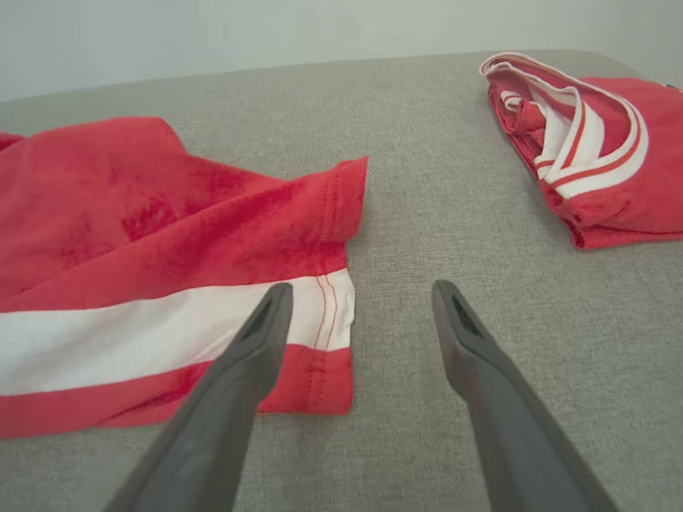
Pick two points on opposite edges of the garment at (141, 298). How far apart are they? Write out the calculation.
Physical span ≈ 13.2 cm
Endpoints: (135, 118), (146, 422)
Span in pixels = √((146 - 135)² + (422 - 118)²) = 304 px
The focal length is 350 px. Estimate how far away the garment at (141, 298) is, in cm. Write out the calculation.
Depth = focal length × physical span / span in pixels = 350 × 13.2 / 304 = 15.2 cm
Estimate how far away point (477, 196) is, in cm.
21.1
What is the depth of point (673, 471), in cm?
12.6
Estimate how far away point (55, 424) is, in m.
0.14
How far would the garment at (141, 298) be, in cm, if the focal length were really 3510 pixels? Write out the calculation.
Depth = focal length × physical span / span in pixels = 3510 × 13.2 / 304 = 152.4 cm
